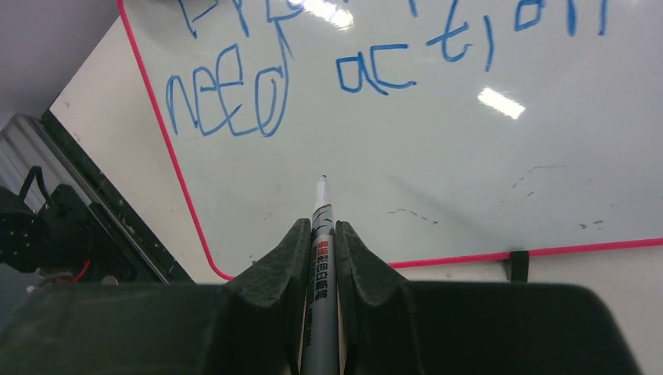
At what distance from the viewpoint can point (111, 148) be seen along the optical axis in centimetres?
48.4

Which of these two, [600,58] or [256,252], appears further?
[256,252]

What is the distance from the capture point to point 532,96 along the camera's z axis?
234 mm

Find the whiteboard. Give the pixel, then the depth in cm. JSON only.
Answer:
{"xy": [438, 172], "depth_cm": 26.7}

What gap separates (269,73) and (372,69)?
0.258 ft

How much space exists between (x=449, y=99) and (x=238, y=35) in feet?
0.534

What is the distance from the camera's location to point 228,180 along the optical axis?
0.302 metres

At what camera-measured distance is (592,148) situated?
0.240 m

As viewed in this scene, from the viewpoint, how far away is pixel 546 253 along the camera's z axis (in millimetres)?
280

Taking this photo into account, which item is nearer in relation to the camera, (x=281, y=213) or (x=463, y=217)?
(x=463, y=217)

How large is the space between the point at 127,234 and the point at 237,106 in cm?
28.8

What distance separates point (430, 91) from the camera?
245mm

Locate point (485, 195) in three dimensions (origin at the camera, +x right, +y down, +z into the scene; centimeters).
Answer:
(12.4, 0.7, 26.8)

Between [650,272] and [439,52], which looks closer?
[439,52]

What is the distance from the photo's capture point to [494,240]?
0.282 m

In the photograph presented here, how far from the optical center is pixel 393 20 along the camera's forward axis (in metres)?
0.232

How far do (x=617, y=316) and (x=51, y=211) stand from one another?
0.665 meters

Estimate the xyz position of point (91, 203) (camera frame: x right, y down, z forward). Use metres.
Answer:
(-0.328, 0.023, 0.464)

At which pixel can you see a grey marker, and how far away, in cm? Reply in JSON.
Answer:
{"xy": [321, 234], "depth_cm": 13.0}
